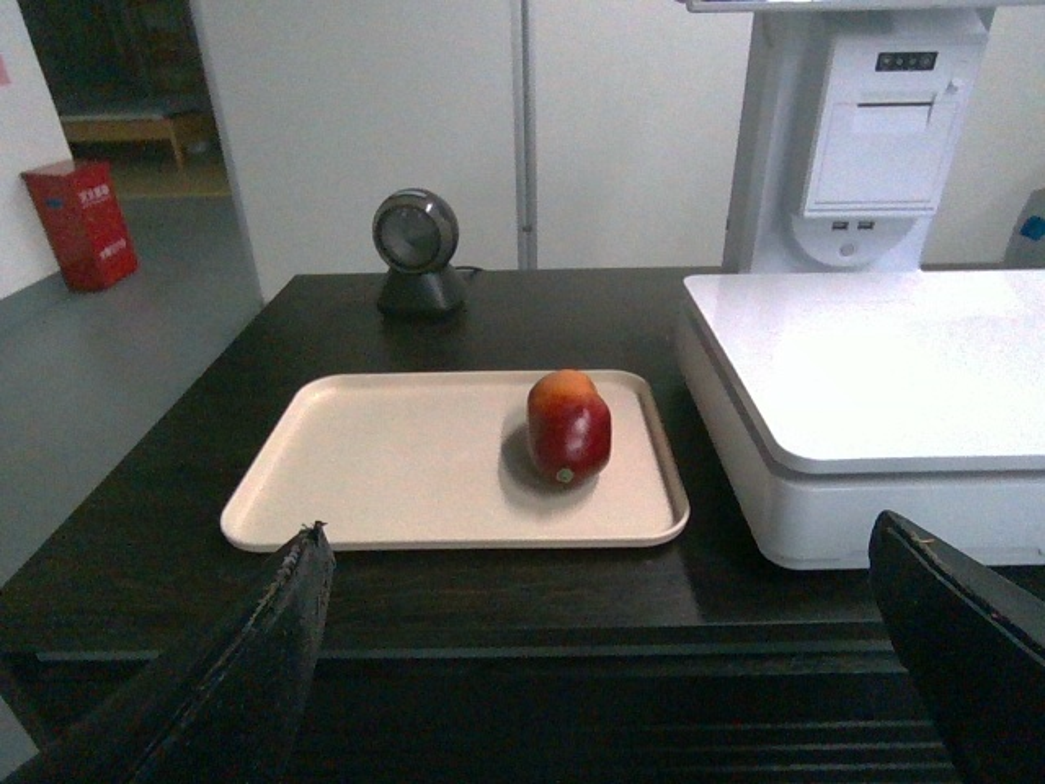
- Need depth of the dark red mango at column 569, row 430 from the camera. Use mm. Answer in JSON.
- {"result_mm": 434}
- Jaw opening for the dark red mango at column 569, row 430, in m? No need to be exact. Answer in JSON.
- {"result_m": 0.06}
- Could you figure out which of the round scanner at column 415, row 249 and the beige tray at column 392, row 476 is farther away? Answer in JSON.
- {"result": "round scanner"}
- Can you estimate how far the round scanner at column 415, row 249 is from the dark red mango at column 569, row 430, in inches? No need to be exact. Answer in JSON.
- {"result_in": 14}
